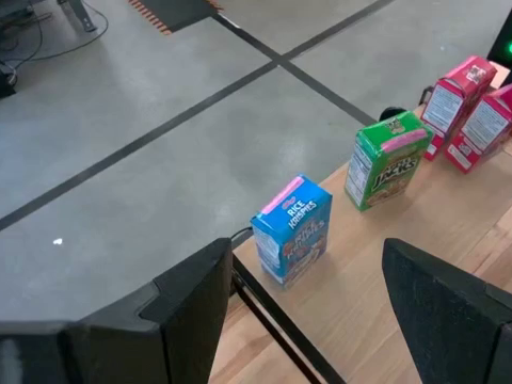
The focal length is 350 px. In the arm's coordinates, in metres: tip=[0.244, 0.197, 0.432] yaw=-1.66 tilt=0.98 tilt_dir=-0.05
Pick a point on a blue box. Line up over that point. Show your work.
Blue box: at (289, 223)
Going straight down, the gripper lands: below the picture
Offset right in the picture: about -0.013 m
Offset up in the picture: about 0.116 m
Picture right, in the arm's axes = (cos(yaw), sin(yaw)) = (cos(-1.66), sin(-1.66)) = (-0.089, -0.996)
Picture up, in the arm's axes = (-sin(yaw), cos(yaw)) = (0.996, -0.089)
Move = offset right * picture right + offset up * picture up = -0.013 * (-0.089, -0.996) + 0.116 * (0.996, -0.089) = (0.117, 0.003) m
Target = tip + move = (0.244, 0.197) + (0.117, 0.003) = (0.361, 0.200) m
Distance to move = sqrt(0.117^2 + 0.003^2) = 0.117 m
Lined up to begin with (within 0.02 m)? 0.117 >= 0.02, so no
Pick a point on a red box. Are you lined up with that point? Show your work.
Red box: at (460, 90)
Going straight down, the gripper lands: below the picture
Offset right in the picture: about 0.190 m
Offset up in the picture: about 0.289 m
Picture right, in the arm's axes = (cos(yaw), sin(yaw)) = (cos(-1.66), sin(-1.66)) = (-0.089, -0.996)
Picture up, in the arm's axes = (-sin(yaw), cos(yaw)) = (0.996, -0.089)
Move = offset right * picture right + offset up * picture up = 0.190 * (-0.089, -0.996) + 0.289 * (0.996, -0.089) = (0.271, -0.215) m
Target = tip + move = (0.244, 0.197) + (0.271, -0.215) = (0.515, -0.018) m
Distance to move = sqrt(0.271^2 + (-0.215)^2) = 0.346 m
Lined up (within 0.02 m)? 0.346 >= 0.02, so no
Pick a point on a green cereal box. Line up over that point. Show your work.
Green cereal box: at (393, 142)
Going straight down, the gripper lands: below the picture
Offset right in the picture: about 0.097 m
Offset up in the picture: about 0.213 m
Picture right, in the arm's axes = (cos(yaw), sin(yaw)) = (cos(-1.66), sin(-1.66)) = (-0.089, -0.996)
Picture up, in the arm's axes = (-sin(yaw), cos(yaw)) = (0.996, -0.089)
Move = offset right * picture right + offset up * picture up = 0.097 * (-0.089, -0.996) + 0.213 * (0.996, -0.089) = (0.204, -0.116) m
Target = tip + move = (0.244, 0.197) + (0.204, -0.116) = (0.448, 0.081) m
Distance to move = sqrt(0.204^2 + (-0.116)^2) = 0.235 m
Lined up to begin with (within 0.02 m)? 0.235 >= 0.02, so no
